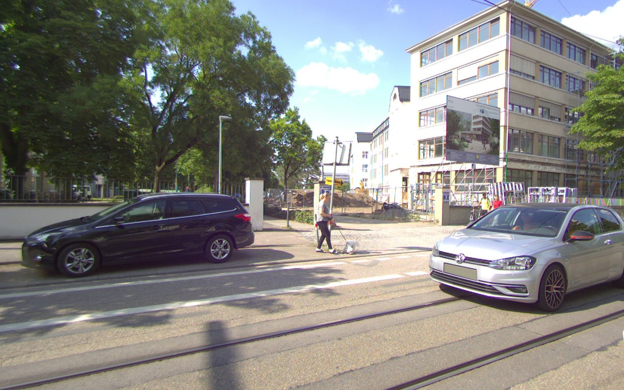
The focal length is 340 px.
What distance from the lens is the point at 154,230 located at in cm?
684

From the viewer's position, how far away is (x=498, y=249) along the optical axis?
493cm

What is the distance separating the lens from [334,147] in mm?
9943

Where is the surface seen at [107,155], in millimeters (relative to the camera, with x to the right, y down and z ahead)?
(-12107, -2276, 20110)

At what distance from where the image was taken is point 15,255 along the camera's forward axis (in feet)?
24.6

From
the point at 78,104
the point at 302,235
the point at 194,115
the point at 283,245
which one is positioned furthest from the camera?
the point at 194,115

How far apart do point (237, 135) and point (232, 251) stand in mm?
10757

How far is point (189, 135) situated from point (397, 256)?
55.3ft

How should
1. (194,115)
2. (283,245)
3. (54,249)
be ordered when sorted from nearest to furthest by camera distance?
1. (54,249)
2. (283,245)
3. (194,115)

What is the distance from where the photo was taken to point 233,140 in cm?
1753

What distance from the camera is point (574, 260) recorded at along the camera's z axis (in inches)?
197

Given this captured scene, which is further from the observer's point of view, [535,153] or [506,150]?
[535,153]

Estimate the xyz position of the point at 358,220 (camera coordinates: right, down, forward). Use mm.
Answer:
(2445, 1296, 17917)

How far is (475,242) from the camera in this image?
17.5 ft

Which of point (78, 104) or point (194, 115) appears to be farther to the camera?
point (194, 115)

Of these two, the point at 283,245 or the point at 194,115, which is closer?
the point at 283,245

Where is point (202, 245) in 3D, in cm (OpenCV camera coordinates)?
(-241, 106, 747)

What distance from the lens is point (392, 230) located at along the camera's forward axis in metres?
14.4

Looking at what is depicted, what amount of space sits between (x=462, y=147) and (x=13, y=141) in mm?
24789

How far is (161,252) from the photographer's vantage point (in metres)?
6.95

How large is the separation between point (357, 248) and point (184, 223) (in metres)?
4.85

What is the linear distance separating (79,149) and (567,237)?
19.4m

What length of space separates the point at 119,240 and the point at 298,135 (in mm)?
36011
